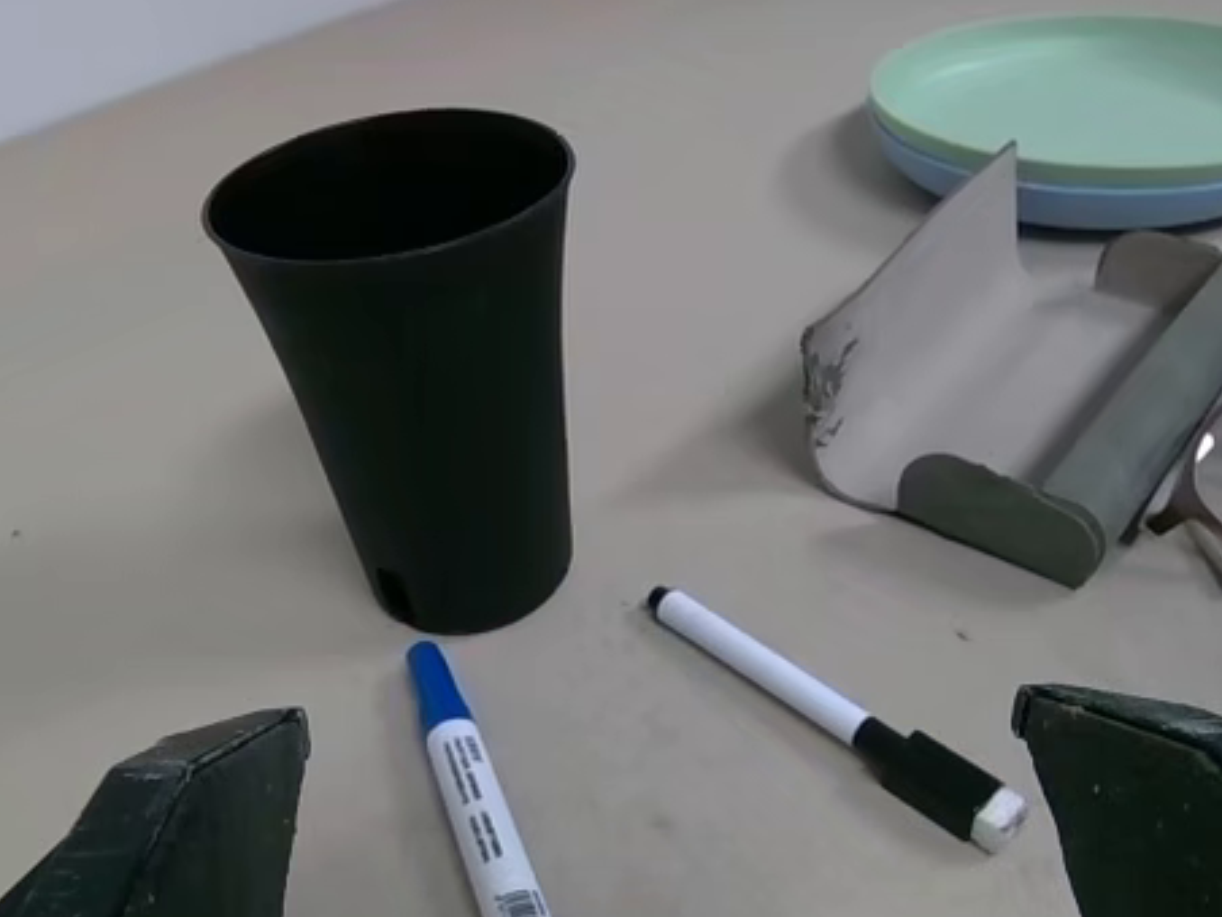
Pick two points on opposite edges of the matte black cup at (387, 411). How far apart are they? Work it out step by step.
True size ≈ 11.3 cm
Opposite edges: (387, 117), (387, 609)
Size in pixels = 609 - 117 = 492 px
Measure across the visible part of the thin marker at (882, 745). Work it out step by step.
True size ≈ 9.7 cm
Opposite edges: (651, 591), (1016, 834)
Size in pixels = √((1016 - 651)² + (834 - 591)²) = 438 px
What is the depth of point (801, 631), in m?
0.25
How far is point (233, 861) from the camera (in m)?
0.08
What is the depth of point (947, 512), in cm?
26.4
